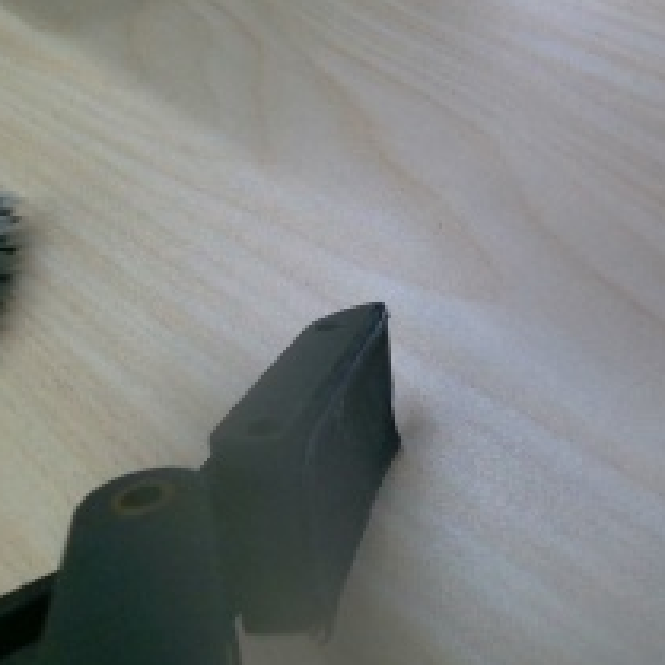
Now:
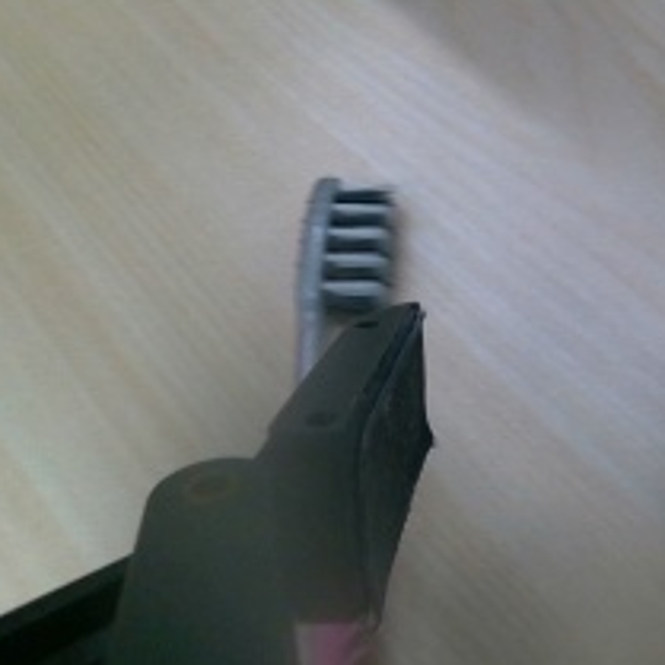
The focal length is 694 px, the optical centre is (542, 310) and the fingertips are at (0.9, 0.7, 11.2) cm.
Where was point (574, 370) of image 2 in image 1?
[216, 375]
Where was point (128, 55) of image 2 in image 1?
out of view
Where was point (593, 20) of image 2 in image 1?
[280, 38]
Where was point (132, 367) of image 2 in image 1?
out of view
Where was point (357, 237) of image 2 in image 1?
out of view
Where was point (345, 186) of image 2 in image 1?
out of view
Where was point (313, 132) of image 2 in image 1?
out of view
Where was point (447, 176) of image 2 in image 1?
[93, 189]
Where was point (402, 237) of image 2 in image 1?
[26, 251]
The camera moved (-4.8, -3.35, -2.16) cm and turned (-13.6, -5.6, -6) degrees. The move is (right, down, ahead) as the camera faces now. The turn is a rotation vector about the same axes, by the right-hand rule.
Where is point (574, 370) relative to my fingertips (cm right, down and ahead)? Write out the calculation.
Same point in image 1: (216, 375)
Lens distortion: small
Corrected for the turn = (216, 375) rotated by (13.6, 5.6, 6) degrees = (296, 180)
Shift in x = 296 - 574 = -278 px
Pixels from centre = 296 - 542 = -246 px
Depth = (focal length * move right - pixels from centre * move ahead) / shift = (694 * (-4.8) - (-246) * (-2.16)) / (-278) = (-3331.2 - 531.36) / (-278) = -3862.56 / (-278) = 13.9 cm
Right of the camera = (x - centre x) * depth / focal length = (574 - 542) * 13.9 / 694 = 0.6 cm
Down from the camera = (y - centre y) * depth / focal length = (370 - 310) * 13.9 / 694 = 1.2 cm
Offset = (right, down, depth) - fingertips = (0.6, 1.2, 13.9) - (0.9, 0.7, 11.2) = (-0.3, 0.5, 2.7) cm
If I closed now, would that point be between the fingertips? no
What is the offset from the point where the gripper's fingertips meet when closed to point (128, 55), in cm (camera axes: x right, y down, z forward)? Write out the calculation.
Same point in image 1: out of view, so can't triangulate
Depth ≈ 16.7 cm
Right of the camera ≈ -10.1 cm
Down from the camera ≈ -6.2 cm
Offset = (right, down, depth) - fingertips = (-10.1, -6.2, 16.7) - (0.9, 0.7, 11.2) = (-11.0, -6.9, 5.5) cm
If I closed now, would that point be between the fingertips? no
